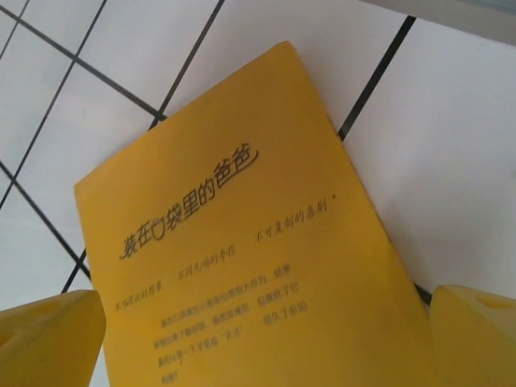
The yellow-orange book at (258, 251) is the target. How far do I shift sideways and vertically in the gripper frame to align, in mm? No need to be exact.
left by 2 and down by 22
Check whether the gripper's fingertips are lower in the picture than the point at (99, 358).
no
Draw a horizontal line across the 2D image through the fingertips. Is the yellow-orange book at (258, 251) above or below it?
above
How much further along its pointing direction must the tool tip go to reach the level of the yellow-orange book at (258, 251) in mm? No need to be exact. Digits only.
49
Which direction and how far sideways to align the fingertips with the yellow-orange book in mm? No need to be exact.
left by 2
